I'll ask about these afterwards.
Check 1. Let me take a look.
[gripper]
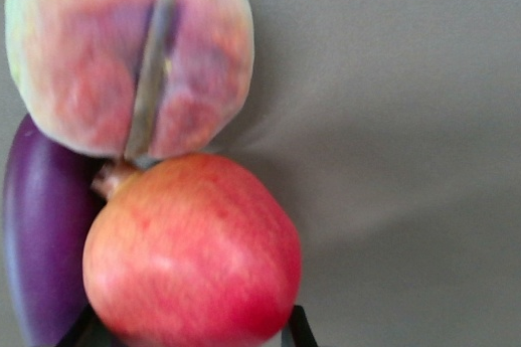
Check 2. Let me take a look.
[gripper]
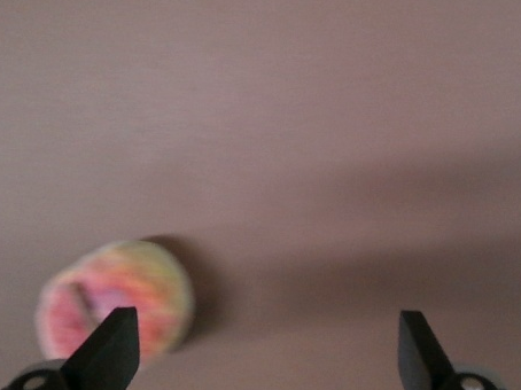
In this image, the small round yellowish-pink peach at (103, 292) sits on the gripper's left.
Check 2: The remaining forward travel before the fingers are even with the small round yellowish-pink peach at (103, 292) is 52 millimeters.
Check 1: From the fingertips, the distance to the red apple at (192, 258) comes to 61 millimeters.
